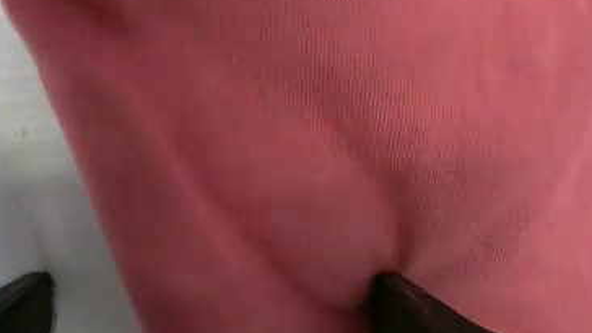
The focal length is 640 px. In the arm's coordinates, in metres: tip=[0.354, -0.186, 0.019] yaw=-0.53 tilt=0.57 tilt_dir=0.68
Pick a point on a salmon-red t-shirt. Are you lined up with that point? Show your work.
Salmon-red t-shirt: at (449, 54)
Where the gripper would land: (210, 287)
Error right in the image ≈ 0.048 m
Error up in the image ≈ 0.053 m
Image right, in the arm's axes = (cos(yaw), sin(yaw)) = (cos(-0.53), sin(-0.53)) = (0.863, -0.506)
Image up, in the arm's axes = (-sin(yaw), cos(yaw)) = (0.506, 0.863)
Move = error right * image right + error up * image up = 0.048 * (0.863, -0.506) + 0.053 * (0.506, 0.863) = (0.068, 0.021) m
Goal = tip + move = (0.354, -0.186) + (0.068, 0.021) = (0.422, -0.165) m
Distance to move = sqrt(0.068^2 + 0.021^2) = 0.071 m
Lined up (within 0.02 m)? 0.071 >= 0.02, so no
